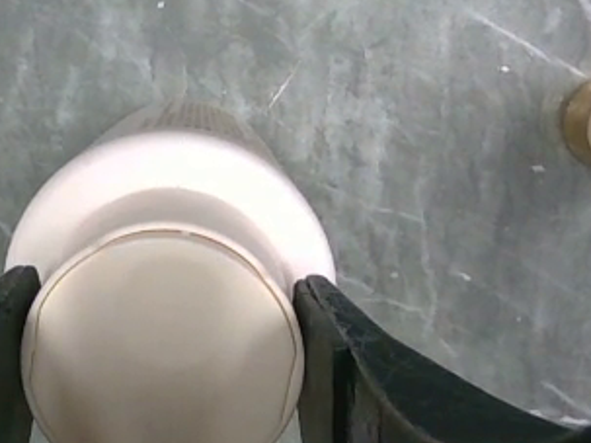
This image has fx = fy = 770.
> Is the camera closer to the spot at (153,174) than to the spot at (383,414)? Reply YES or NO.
NO
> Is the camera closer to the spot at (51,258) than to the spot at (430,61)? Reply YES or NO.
YES
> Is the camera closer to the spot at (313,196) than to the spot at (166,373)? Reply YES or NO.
NO
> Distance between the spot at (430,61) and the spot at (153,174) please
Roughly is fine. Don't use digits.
one hundred fifty-seven millimetres
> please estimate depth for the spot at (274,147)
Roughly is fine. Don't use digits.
two hundred seventy-five millimetres
